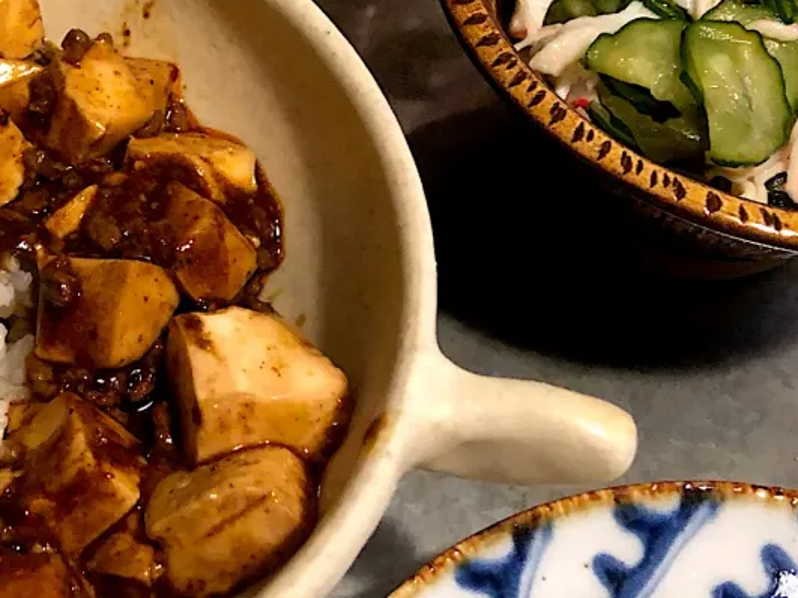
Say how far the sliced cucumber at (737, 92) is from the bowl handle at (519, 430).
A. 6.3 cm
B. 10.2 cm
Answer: B. 10.2 cm
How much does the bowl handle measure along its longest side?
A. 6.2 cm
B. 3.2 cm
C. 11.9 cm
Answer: B. 3.2 cm
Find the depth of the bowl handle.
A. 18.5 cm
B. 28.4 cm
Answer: B. 28.4 cm
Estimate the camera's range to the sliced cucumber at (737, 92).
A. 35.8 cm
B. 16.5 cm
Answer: A. 35.8 cm
